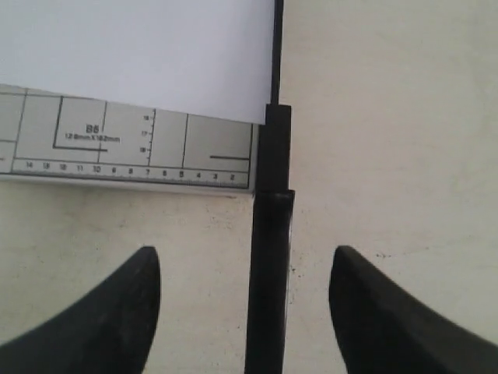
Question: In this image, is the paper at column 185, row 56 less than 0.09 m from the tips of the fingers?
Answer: No

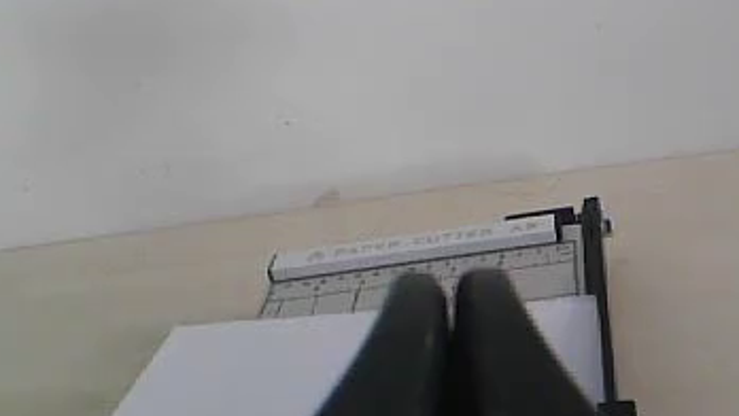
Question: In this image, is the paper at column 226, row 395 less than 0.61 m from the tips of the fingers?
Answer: Yes

